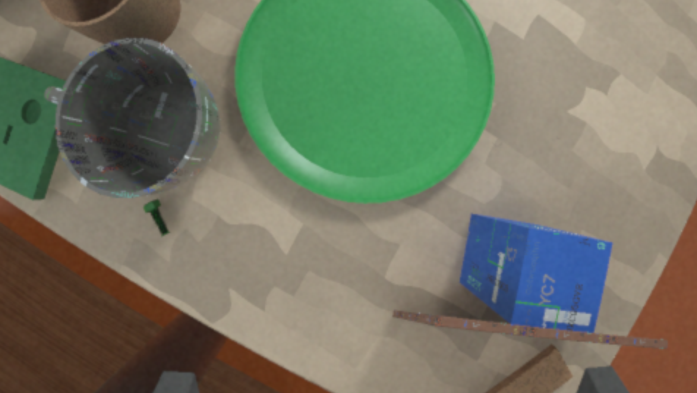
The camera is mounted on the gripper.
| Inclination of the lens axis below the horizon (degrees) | 87 |
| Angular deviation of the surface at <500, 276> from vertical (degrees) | 0 |
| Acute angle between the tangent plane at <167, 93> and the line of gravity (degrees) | 89 |
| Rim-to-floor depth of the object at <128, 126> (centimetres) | 9 |
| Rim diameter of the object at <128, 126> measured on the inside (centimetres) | 9 |
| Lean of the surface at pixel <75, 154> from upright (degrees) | 1 |
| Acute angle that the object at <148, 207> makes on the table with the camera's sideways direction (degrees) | 64 |
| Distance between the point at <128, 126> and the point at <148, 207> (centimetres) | 7 |
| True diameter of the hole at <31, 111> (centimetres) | 2 |
